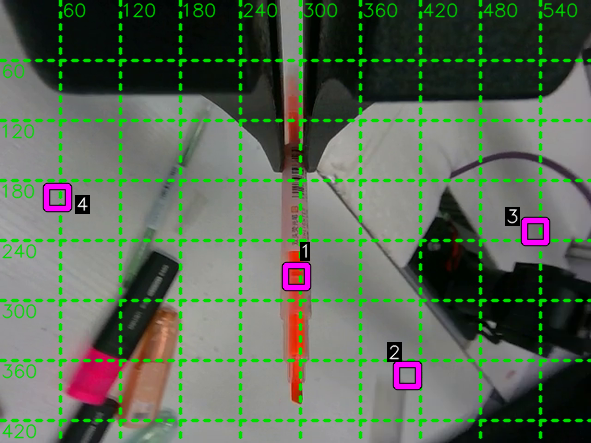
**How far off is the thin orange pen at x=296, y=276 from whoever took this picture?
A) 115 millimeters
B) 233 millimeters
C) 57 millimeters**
A) 115 millimeters

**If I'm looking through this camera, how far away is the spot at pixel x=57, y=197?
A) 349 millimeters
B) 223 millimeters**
B) 223 millimeters

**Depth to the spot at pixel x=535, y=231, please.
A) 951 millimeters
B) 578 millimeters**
B) 578 millimeters

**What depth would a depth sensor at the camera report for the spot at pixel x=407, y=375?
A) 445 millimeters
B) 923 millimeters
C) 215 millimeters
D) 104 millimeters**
A) 445 millimeters

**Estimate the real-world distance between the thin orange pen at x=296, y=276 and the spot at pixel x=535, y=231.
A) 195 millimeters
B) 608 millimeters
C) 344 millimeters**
B) 608 millimeters

